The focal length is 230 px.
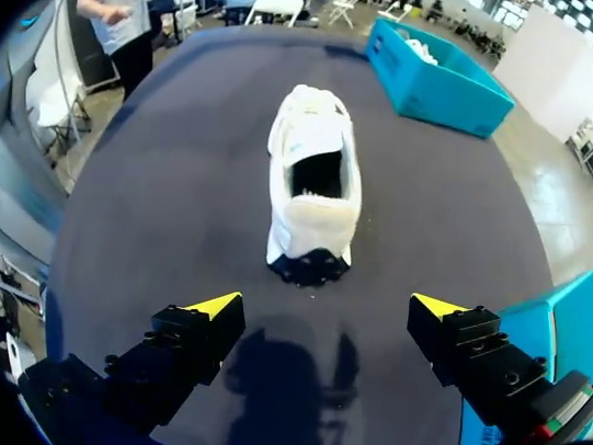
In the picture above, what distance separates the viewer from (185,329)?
2.95 inches

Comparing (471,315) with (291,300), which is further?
(291,300)

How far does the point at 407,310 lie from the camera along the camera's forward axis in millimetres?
237

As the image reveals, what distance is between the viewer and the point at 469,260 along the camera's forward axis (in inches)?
10.63

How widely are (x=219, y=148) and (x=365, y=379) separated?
1.202 feet

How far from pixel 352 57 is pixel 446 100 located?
1.083 ft

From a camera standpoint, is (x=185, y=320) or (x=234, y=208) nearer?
(x=185, y=320)

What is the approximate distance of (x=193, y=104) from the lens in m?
0.38

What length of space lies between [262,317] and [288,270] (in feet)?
0.20

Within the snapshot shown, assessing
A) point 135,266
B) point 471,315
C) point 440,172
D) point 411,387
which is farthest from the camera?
point 440,172

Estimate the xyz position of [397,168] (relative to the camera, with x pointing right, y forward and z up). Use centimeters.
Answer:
(16.0, 33.8, 8.7)

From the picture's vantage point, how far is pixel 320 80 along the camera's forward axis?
444mm

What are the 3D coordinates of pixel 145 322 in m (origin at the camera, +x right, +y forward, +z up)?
(-0.183, 0.212, -0.118)

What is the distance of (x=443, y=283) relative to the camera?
25.4 centimetres

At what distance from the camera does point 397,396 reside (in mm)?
189

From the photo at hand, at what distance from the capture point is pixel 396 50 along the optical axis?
0.37 m

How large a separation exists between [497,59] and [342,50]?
23.377ft

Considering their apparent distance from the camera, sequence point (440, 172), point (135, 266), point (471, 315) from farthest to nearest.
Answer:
point (440, 172) → point (135, 266) → point (471, 315)

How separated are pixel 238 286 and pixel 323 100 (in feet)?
0.77

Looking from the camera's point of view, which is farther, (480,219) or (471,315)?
(480,219)

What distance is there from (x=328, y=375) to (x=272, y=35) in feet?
2.90

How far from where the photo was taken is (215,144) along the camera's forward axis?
335 millimetres

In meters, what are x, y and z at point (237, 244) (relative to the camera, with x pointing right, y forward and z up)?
(-0.070, 0.265, -0.026)
